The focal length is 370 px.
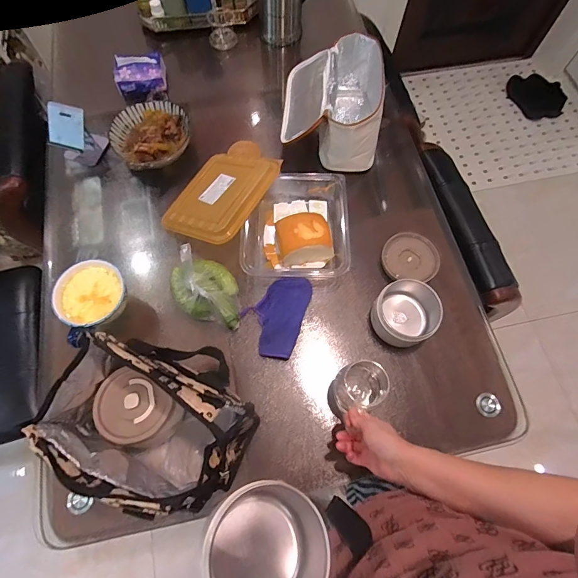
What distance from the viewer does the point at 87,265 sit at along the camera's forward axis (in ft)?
2.207

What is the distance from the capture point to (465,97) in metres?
1.815

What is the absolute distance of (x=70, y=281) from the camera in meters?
0.659

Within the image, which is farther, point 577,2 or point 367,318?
point 577,2

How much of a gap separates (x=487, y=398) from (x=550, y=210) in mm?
1571

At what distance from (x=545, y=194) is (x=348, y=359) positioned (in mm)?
1637

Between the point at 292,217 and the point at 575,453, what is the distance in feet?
5.178

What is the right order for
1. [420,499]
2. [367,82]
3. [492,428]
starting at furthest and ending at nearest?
[367,82], [492,428], [420,499]

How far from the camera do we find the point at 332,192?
0.774 meters

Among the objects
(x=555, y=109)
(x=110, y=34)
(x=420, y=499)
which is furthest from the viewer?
(x=555, y=109)

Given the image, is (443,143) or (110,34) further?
(443,143)

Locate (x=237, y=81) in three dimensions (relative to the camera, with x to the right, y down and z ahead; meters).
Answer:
(-0.161, -0.651, 1.151)

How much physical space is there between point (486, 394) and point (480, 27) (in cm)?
193.8

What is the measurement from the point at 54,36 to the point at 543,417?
222.5 cm

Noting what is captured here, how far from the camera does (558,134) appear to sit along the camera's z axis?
1.718 metres

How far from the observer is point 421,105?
178.5cm

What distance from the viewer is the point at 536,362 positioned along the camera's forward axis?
1.558m

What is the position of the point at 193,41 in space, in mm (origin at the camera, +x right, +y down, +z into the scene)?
(-270, -697, 1031)

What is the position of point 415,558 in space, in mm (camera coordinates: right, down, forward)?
(121, 258, 351)

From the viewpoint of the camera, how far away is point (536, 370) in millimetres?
1571

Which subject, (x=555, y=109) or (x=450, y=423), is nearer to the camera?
(x=450, y=423)

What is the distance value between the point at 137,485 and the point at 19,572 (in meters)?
1.231

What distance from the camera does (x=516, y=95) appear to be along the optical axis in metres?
1.767
